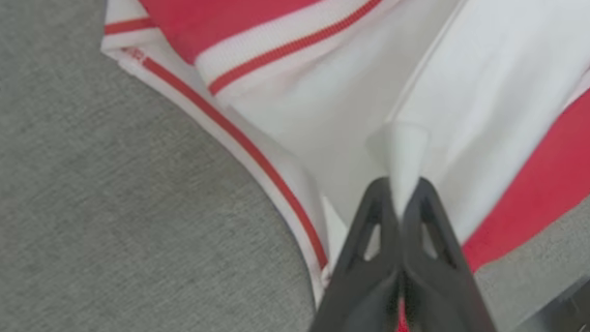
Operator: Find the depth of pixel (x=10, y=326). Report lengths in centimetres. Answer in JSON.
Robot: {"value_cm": 19.3}
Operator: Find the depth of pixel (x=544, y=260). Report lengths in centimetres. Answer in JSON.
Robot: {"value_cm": 21.6}
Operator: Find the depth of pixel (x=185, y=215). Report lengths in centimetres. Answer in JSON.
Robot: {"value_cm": 19.1}
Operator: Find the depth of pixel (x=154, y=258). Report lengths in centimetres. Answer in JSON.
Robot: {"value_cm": 19.3}
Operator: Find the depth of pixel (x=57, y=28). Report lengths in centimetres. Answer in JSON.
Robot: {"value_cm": 17.6}
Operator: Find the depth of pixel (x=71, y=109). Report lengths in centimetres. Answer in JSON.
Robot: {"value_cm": 18.0}
